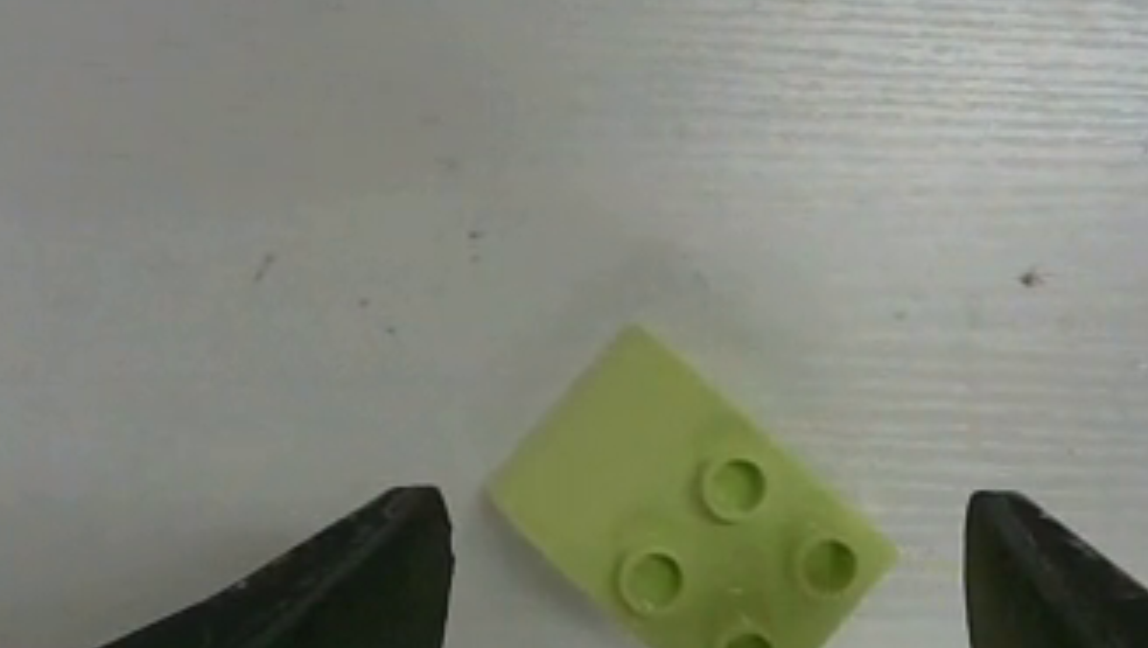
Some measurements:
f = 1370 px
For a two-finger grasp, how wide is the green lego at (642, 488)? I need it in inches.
The green lego at (642, 488) has a width of 1.2 in.
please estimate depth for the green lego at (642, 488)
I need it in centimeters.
Relative to the camera, the green lego at (642, 488) sits at a depth of 18.0 cm.
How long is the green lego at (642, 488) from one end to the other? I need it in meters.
Lengthwise, the green lego at (642, 488) comes in at around 0.049 m.
